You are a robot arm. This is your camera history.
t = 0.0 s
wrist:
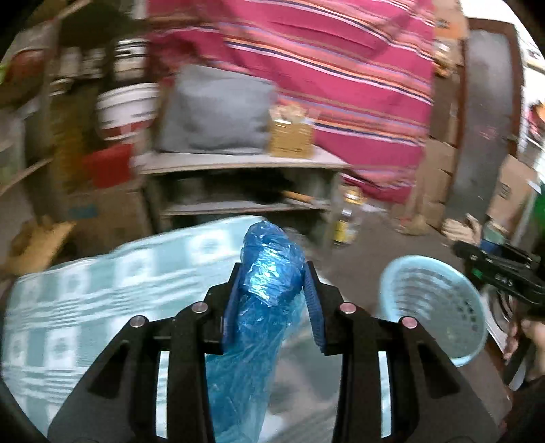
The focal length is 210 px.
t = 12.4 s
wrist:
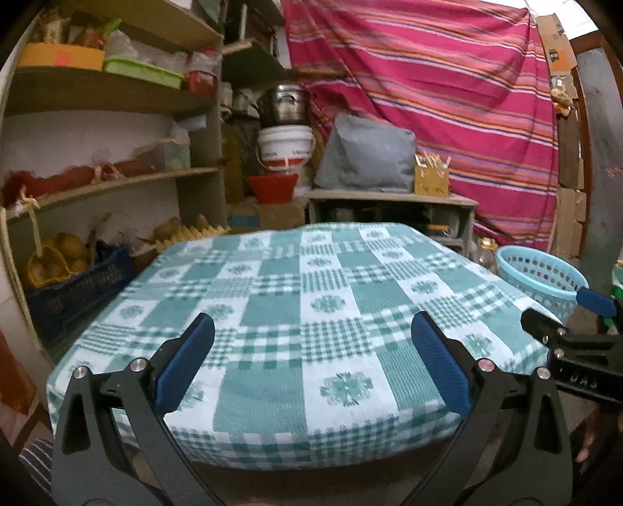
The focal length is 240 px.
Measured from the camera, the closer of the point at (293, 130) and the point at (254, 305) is the point at (254, 305).
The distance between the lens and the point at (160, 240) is 812 millimeters.
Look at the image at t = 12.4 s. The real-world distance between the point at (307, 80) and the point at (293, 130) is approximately 459 millimeters.
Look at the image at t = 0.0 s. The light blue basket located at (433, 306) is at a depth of 348 millimeters.
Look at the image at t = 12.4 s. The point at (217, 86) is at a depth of 782 millimeters.
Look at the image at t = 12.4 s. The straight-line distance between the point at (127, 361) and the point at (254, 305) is 199 millimeters.
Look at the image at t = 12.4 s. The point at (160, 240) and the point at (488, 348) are 1013 millimeters apart.
